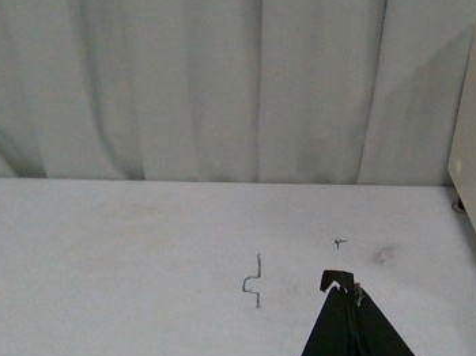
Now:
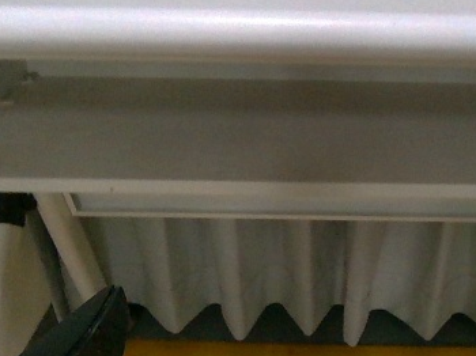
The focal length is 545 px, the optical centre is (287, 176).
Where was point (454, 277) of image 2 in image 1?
hidden
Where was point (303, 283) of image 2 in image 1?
hidden
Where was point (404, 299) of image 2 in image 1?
hidden
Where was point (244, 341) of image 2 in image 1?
hidden
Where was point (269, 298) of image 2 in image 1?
hidden
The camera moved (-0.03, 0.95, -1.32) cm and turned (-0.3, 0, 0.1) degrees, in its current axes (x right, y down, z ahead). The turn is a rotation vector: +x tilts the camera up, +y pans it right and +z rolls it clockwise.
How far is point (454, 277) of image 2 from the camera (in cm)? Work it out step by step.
Match in image 1: hidden, so can't triangulate
Estimated depth: about 89.3 cm
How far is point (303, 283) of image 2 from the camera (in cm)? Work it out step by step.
Match in image 1: hidden, so can't triangulate
Estimated depth: about 87.9 cm
